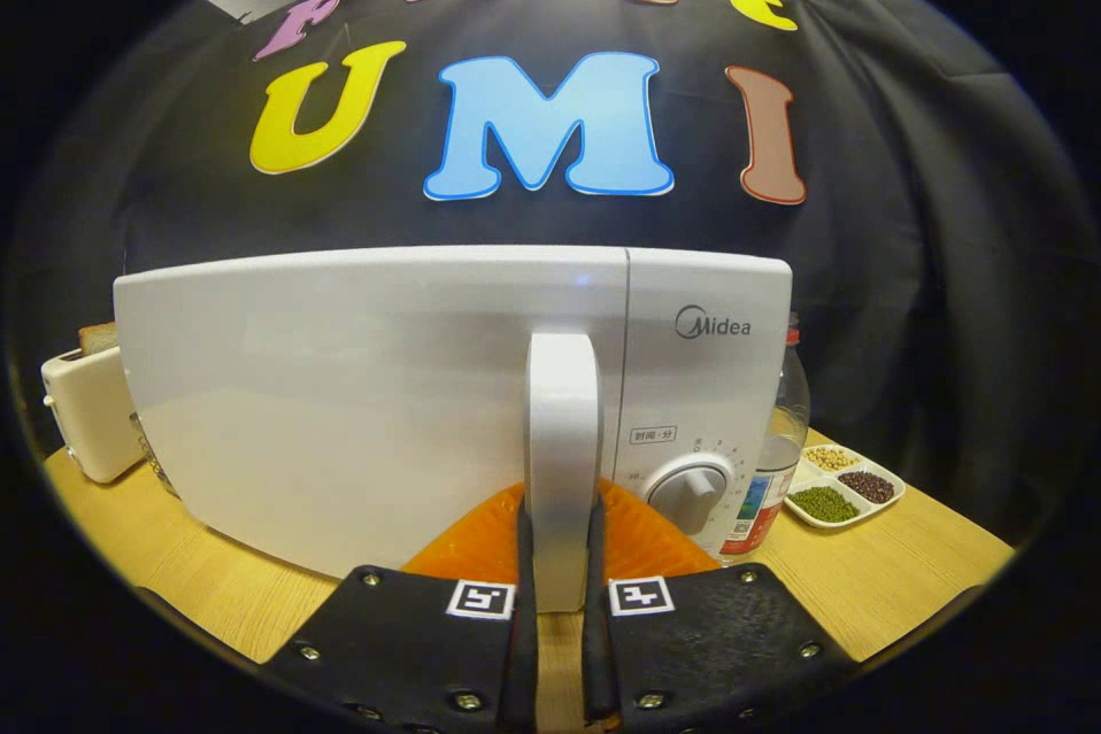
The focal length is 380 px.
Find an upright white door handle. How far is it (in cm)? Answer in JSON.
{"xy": [561, 424], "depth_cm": 10.6}
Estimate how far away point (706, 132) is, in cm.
46.8
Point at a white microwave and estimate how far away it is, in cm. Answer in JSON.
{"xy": [367, 389], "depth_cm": 13.1}
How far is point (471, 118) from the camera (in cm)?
45.8
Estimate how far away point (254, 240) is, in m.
0.470
